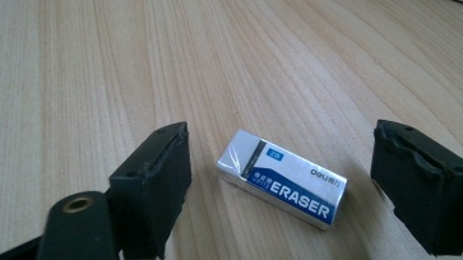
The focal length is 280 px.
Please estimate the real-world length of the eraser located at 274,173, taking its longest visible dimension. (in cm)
4.1 cm

